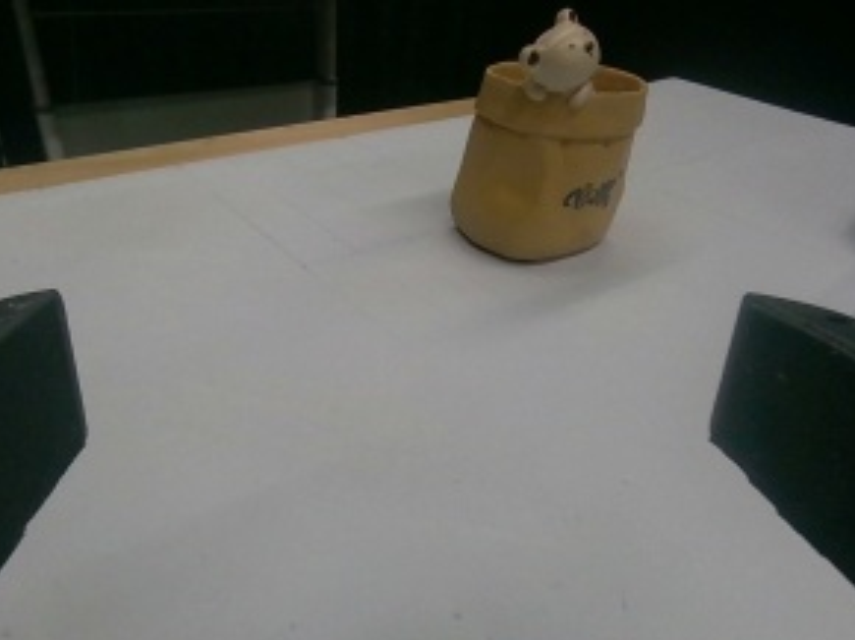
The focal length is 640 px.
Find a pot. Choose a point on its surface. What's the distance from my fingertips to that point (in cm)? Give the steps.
Where the fingertips would meet: pixel (395, 327), depth ≈ 10.8 cm
Pot: pixel (543, 163), depth ≈ 28.0 cm
Forward = object depth - fingertip depth = 28.0 - 10.8 = 17.2 cm
Right of the fingertips ≈ 7.3 cm
Down from the fingertips ≈ -7.9 cm
Total distance = √(forward² + right² + down²) = √(17.2² + 7.3² + (-7.9)²) = 20.3 cm
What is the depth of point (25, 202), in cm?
33.8
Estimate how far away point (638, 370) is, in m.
0.242
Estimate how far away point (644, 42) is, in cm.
142.1
